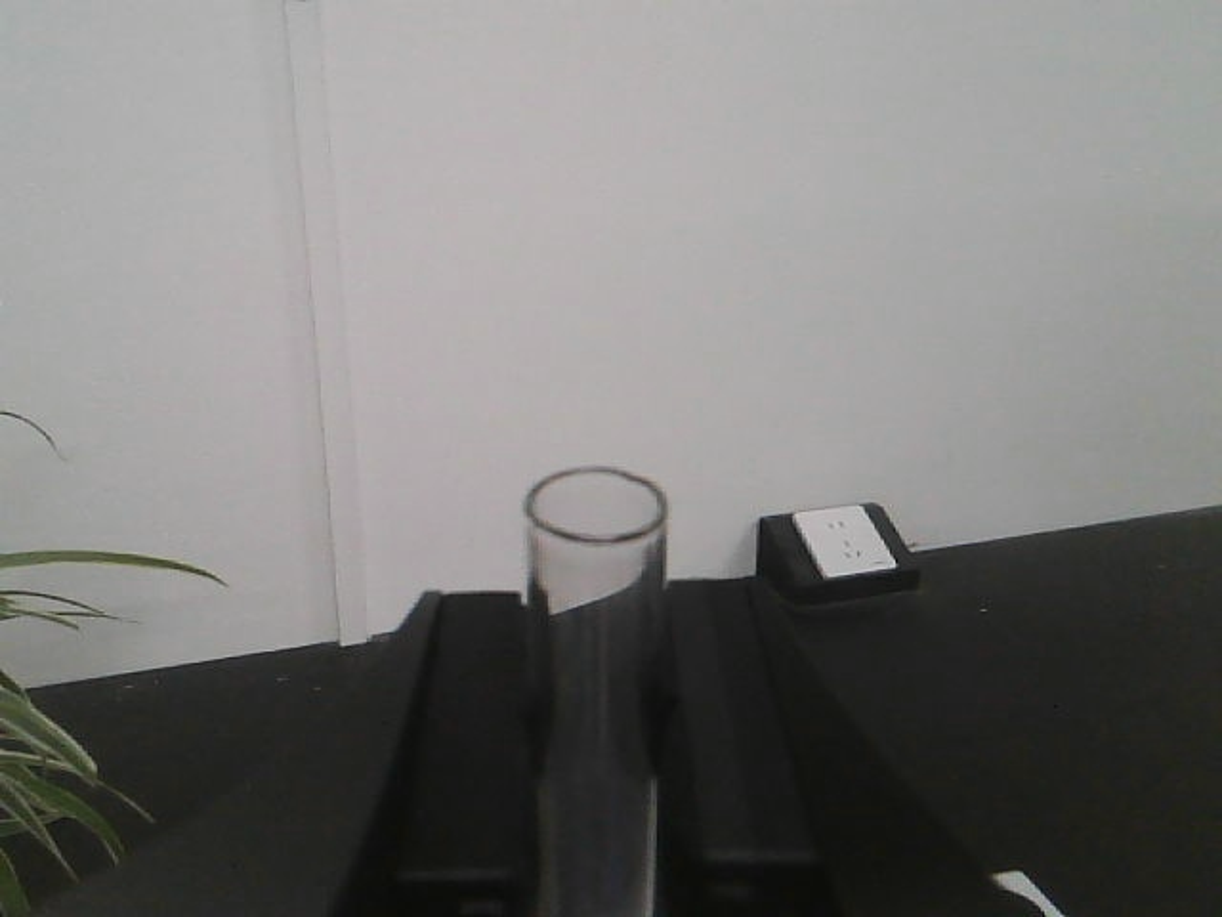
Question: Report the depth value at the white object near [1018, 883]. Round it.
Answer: 58 cm

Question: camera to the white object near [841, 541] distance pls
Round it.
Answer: 99 cm

